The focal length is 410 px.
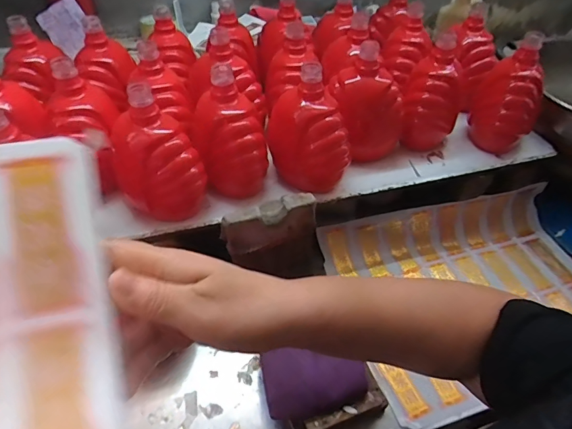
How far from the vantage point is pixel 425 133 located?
2.108 feet

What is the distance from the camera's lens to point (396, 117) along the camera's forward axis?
0.617 metres

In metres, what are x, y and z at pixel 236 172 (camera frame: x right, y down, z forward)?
(-0.064, -0.055, 0.539)

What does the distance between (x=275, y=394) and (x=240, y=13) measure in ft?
3.045

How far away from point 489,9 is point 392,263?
4.108 feet

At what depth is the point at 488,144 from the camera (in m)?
0.657

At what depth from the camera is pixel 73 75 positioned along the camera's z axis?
1.676 ft

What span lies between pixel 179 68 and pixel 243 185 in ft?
0.819

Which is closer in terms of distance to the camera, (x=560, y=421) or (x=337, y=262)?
(x=560, y=421)

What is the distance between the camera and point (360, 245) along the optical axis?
663mm

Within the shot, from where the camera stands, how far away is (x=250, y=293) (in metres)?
0.257

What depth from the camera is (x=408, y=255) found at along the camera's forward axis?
2.165ft

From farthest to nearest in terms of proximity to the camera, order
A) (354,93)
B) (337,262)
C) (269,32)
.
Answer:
(269,32)
(337,262)
(354,93)

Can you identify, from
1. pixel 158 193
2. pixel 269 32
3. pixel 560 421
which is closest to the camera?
pixel 560 421

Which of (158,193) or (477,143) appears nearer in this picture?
(158,193)

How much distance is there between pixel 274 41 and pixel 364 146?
266 millimetres

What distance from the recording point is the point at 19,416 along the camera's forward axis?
0.716 ft

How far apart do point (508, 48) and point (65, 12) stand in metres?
0.909

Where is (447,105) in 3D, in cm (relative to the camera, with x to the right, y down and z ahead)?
(24.2, -16.3, 60.9)

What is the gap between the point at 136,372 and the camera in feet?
0.815

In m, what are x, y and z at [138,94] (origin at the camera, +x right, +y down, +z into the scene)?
(-0.162, -0.132, 0.456)

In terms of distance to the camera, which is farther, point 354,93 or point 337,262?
point 337,262

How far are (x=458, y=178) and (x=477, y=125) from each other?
0.105 meters
